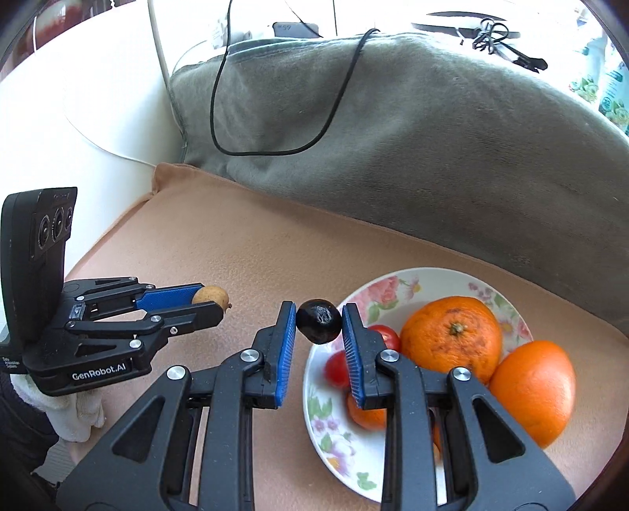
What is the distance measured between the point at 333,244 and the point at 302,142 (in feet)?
0.352

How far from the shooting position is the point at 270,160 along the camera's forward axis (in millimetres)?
266

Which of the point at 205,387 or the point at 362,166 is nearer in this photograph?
the point at 205,387

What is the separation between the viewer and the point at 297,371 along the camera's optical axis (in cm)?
16.7

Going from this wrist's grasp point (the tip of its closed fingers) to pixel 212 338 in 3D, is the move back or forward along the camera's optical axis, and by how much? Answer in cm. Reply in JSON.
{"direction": "forward", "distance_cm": 6.1}

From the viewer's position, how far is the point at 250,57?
0.169m

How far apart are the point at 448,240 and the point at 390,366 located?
173mm

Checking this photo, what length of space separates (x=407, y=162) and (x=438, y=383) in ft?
0.492

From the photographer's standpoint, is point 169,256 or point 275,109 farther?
point 169,256

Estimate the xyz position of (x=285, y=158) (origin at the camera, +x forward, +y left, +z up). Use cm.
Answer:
(24.6, 3.2, 9.6)

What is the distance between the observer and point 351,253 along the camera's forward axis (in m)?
0.235

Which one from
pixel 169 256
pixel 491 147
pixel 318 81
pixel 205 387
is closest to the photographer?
pixel 205 387

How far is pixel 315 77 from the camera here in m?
0.166

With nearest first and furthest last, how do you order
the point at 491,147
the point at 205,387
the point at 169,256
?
the point at 205,387
the point at 491,147
the point at 169,256

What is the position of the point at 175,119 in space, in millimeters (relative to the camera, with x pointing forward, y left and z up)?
(330, 247, 227)

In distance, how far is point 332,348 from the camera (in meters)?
0.154

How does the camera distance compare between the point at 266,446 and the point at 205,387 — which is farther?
the point at 266,446

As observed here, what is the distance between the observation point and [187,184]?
0.360 m

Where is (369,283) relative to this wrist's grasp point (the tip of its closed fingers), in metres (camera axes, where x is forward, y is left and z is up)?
(0.048, -0.039, 0.010)

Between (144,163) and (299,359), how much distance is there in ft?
1.352

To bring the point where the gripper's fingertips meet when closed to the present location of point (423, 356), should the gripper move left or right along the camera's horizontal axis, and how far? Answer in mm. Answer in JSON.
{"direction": "right", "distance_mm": 60}

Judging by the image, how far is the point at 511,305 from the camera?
0.146 metres

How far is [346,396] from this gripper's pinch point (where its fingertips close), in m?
0.063

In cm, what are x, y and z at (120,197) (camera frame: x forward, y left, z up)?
(31.7, 34.6, 8.9)

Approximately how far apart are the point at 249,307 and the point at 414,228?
169mm

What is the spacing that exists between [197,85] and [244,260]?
0.259m

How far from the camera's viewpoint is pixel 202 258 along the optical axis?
25.5cm
